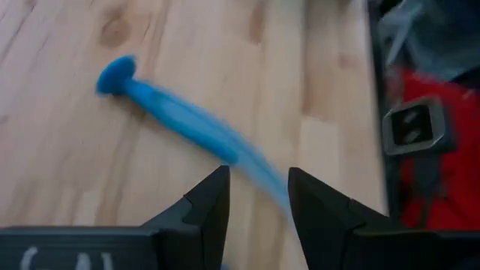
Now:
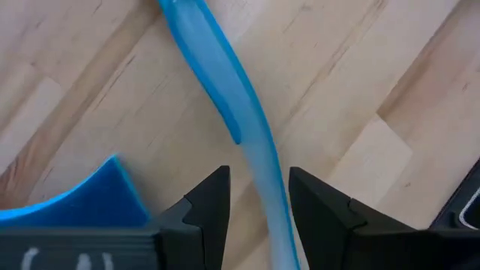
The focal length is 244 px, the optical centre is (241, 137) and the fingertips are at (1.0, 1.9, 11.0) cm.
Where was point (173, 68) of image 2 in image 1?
[166, 144]
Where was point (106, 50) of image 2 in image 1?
[119, 153]
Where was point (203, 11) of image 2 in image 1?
[172, 101]
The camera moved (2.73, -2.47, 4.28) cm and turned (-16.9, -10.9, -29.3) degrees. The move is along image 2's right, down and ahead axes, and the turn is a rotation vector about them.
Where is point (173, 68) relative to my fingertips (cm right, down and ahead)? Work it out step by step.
Same point in image 1: (166, 144)
Lens distortion: small
With the camera's turn undone = (166, 144) rotated by (16.9, 10.9, 29.3) degrees = (235, 47)
Disparity in x = 235 − 173 = 62 px
Pixels from centre = 235 − 241 = -6 px
Depth = (focal length × move right − pixels from centre × move ahead) / disparity = (244 × 2.73 − (-6) × 4.28) / 62 = (666.12 − (-25.68)) / 62 = 691.8 / 62 = 11.2 cm
Right of the camera = (x − centre x) × depth / focal length = (173 − 241) × 11.2 / 244 = -3.1 cm
Down from the camera = (y − centre y) × depth / focal length = (68 − 137) × 11.2 / 244 = -3.2 cm
From the fingertips = (right, down, depth) − fingertips = (-3.1, -3.2, 11.2) − (1.0, 1.9, 11.0) = (-4.1, -5.1, 0.2) cm
Between the fingers? no
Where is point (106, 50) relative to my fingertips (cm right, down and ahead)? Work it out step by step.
Same point in image 1: (119, 153)
Lens distortion: small
With the camera's turn undone = (119, 153) rotated by (16.9, 10.9, 29.3) degrees = (191, 34)
Disparity in x = 191 − 106 = 85 px
Pixels from centre = 191 − 241 = -50 px
Depth = (focal length × move right − pixels from centre × move ahead) / disparity = (244 × 2.73 − (-50) × 4.28) / 85 = (666.12 − (-214)) / 85 = 880.12 / 85 = 10.4 cm
Right of the camera = (x − centre x) × depth / focal length = (106 − 241) × 10.4 / 244 = -5.8 cm
Down from the camera = (y − centre y) × depth / focal length = (50 − 137) × 10.4 / 244 = -3.7 cm
From the fingertips = (right, down, depth) − fingertips = (-5.8, -3.7, 10.4) − (1.0, 1.9, 11.0) = (-6.8, -5.6, -0.6) cm
Between the fingers? no
